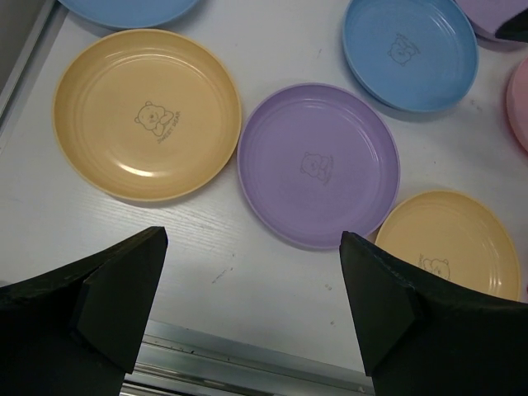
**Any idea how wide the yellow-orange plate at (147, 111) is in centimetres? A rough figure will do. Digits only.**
20

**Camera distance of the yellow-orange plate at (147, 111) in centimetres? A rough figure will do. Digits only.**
37

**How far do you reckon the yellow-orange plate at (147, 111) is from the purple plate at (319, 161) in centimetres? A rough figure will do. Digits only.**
21

